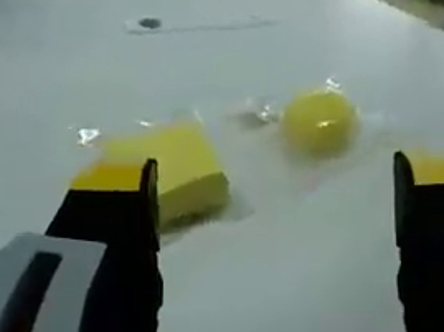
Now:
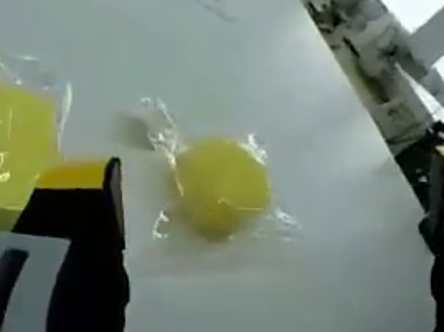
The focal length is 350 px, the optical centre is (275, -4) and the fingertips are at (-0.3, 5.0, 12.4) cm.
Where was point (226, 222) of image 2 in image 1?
[332, 138]
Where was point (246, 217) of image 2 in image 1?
[348, 131]
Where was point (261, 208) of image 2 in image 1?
[350, 117]
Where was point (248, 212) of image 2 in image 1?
[346, 128]
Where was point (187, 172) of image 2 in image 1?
[289, 120]
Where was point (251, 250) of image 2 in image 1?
[364, 151]
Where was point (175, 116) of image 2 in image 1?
[270, 96]
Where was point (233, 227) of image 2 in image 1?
[342, 142]
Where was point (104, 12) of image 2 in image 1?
[186, 67]
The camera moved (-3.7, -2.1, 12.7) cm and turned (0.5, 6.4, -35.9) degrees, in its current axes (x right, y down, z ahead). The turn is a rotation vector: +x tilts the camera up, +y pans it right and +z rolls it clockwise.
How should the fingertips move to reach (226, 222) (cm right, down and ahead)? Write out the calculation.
Same point in image 1: (332, 138)
Lens distortion: too large to triangulate
Depth by eye ≈ 21.7 cm
Right of the camera ≈ -3.6 cm
Down from the camera ≈ 16.6 cm
From the fingertips = (right, down, depth) - fingertips = (-3.6, 16.6, 21.7) - (-0.3, 5.0, 12.4) = (-3.3, 11.6, 9.3) cm
Between the fingers? no
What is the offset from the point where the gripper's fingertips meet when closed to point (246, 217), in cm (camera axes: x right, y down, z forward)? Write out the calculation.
Same point in image 1: (348, 131)
Lens distortion: too large to triangulate
Depth by eye ≈ 22.2 cm
Right of the camera ≈ -2.1 cm
Down from the camera ≈ 16.3 cm
From the fingertips = (right, down, depth) - fingertips = (-2.1, 16.3, 22.2) - (-0.3, 5.0, 12.4) = (-1.8, 11.3, 9.8) cm
Between the fingers? no
